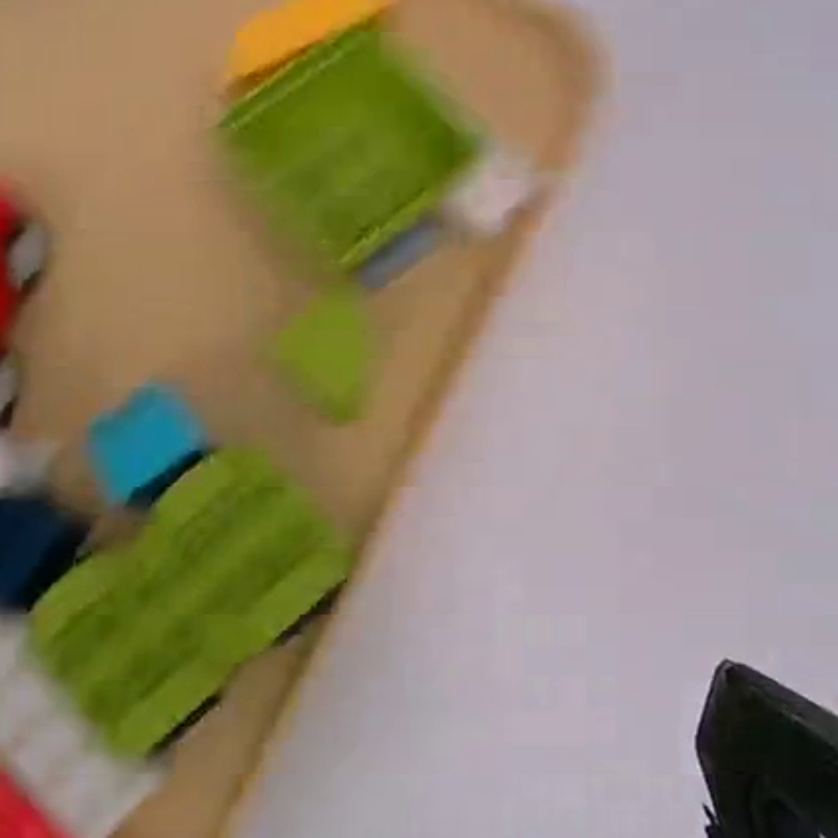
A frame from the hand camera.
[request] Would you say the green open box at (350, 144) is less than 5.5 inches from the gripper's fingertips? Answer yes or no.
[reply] No
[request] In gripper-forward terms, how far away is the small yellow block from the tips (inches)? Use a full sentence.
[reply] Along the tool axis, the small yellow block sits beyond the tool tip by 9.1 inches.
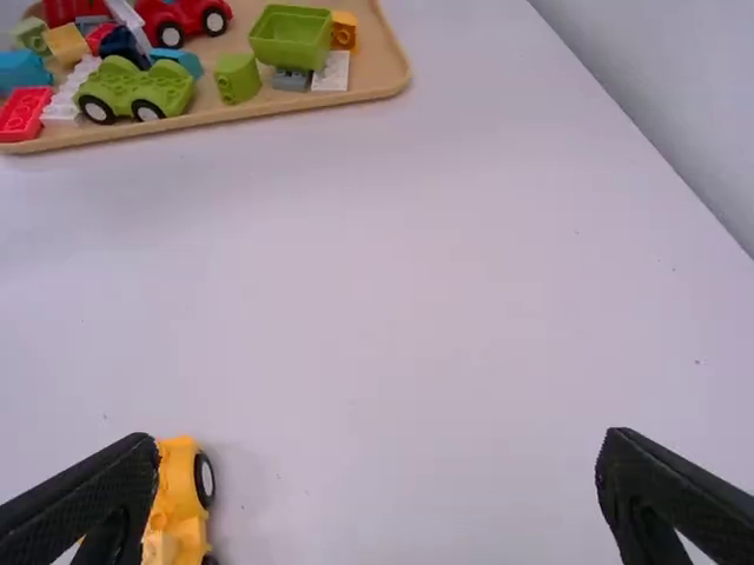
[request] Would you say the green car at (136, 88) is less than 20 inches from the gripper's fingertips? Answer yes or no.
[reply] Yes
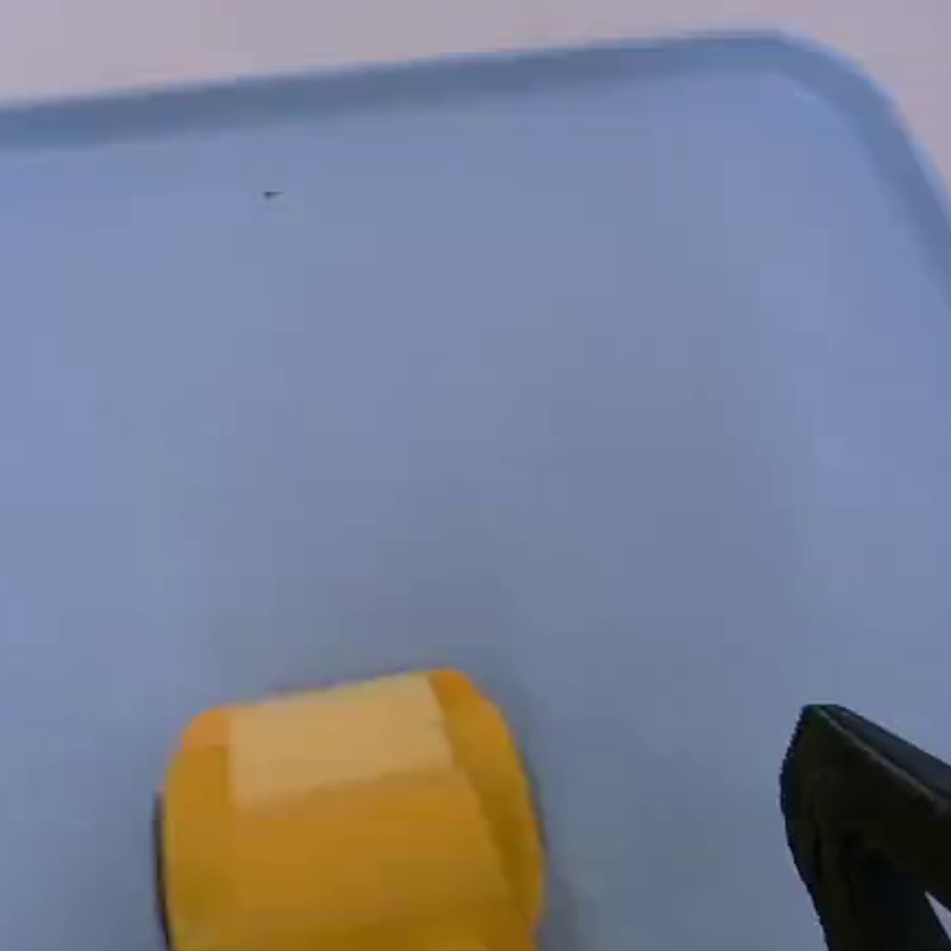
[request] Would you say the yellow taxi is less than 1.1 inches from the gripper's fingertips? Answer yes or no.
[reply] No
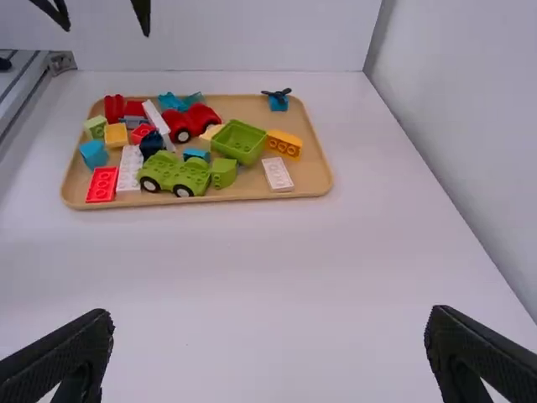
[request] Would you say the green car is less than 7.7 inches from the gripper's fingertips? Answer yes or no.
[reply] No
